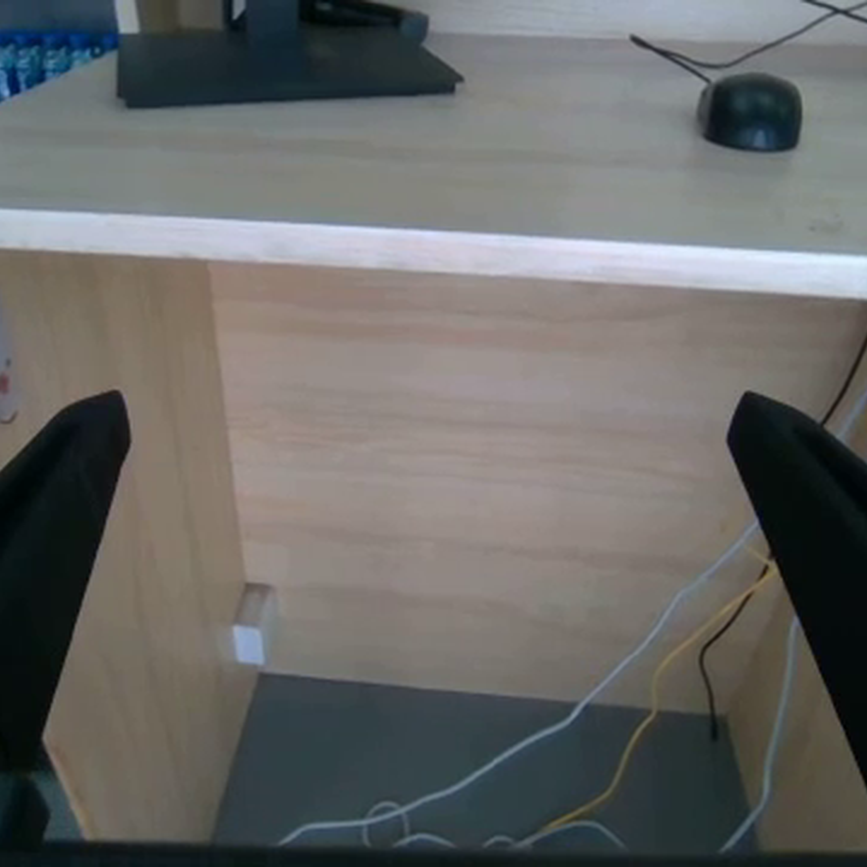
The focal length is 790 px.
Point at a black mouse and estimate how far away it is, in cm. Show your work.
Position in the image: (750, 104)
Opposite edges: (699, 111), (800, 111)
Apparent span = 800 - 699 = 101 px
Actual span ~ 5.1 cm
Distance = focal length * actual span / apparent span = 790 * 5.1 / 101 = 39.9 cm
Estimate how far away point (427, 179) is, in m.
0.38
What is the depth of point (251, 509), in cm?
103.9
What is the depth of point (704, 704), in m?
1.14
